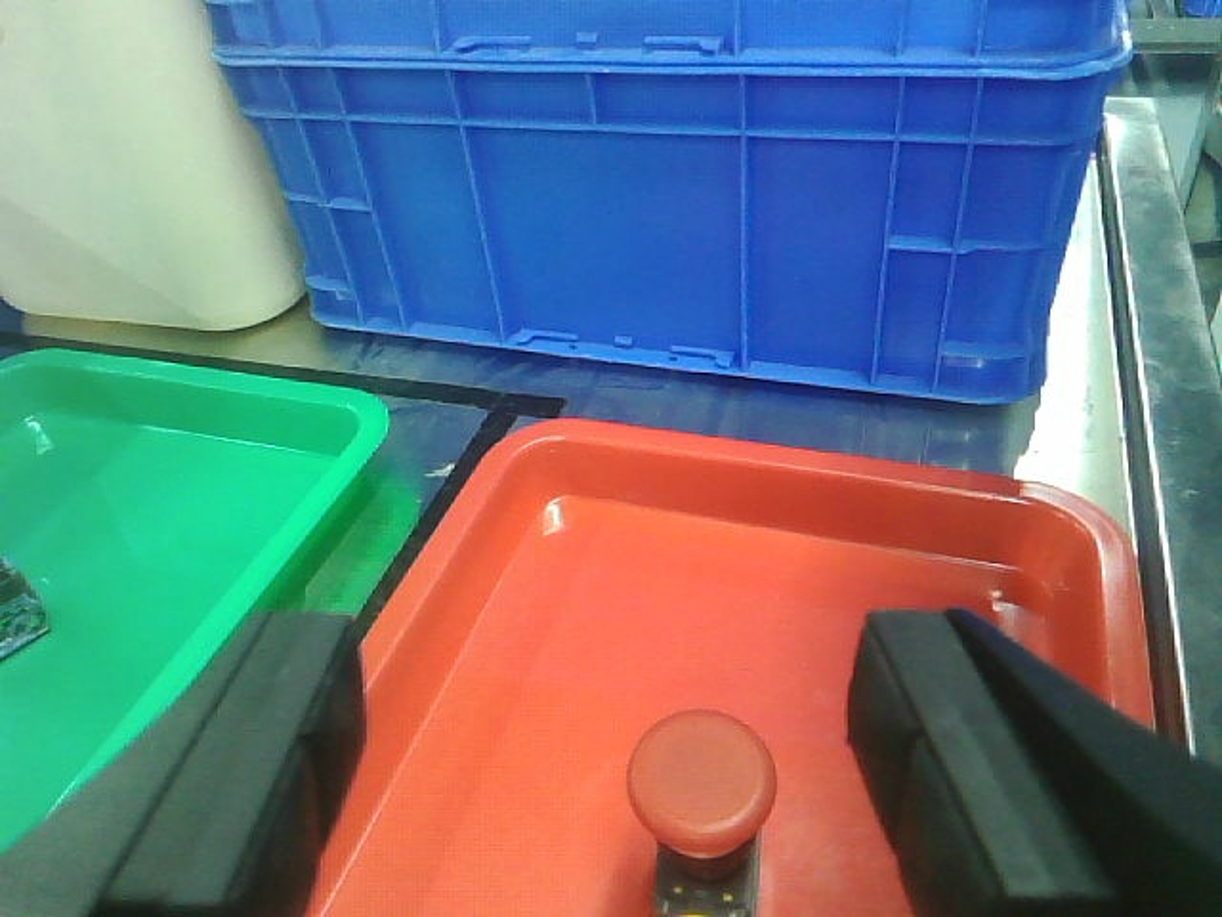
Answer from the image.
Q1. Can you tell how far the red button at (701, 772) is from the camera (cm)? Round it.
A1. 24

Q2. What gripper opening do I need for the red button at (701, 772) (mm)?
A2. 36

